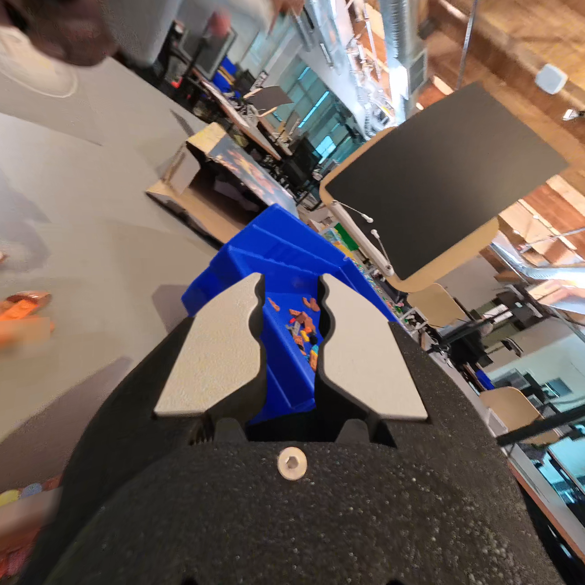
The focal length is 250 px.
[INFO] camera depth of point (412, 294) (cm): 171
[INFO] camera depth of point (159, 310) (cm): 24
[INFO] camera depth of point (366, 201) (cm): 55
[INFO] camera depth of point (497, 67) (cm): 335
